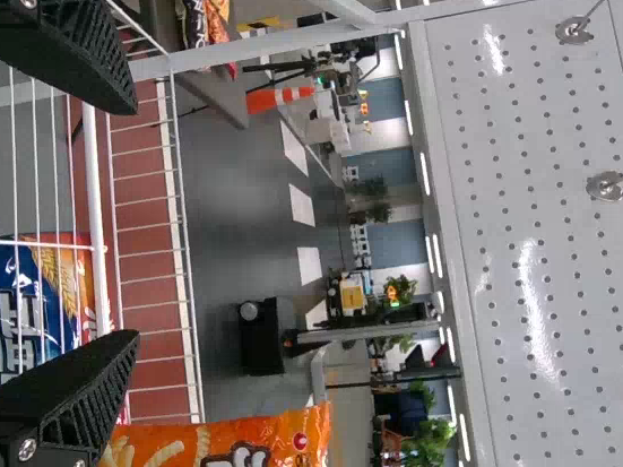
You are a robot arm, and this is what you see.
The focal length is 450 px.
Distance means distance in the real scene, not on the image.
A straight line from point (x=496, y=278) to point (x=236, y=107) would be 137.6 centimetres long.
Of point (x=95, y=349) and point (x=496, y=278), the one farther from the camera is point (x=496, y=278).
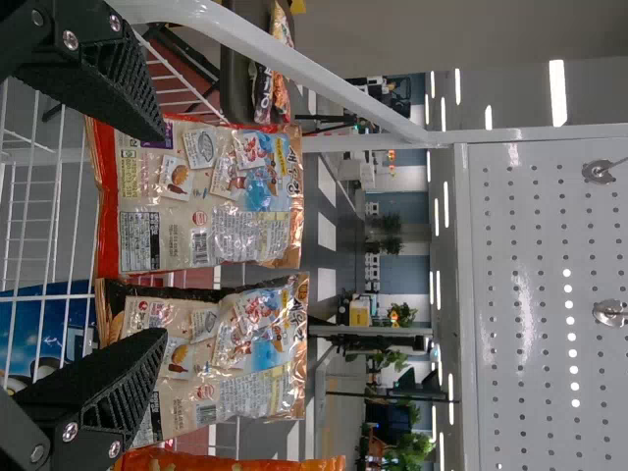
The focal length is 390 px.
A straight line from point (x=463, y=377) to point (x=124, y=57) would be 39.8 centimetres long.
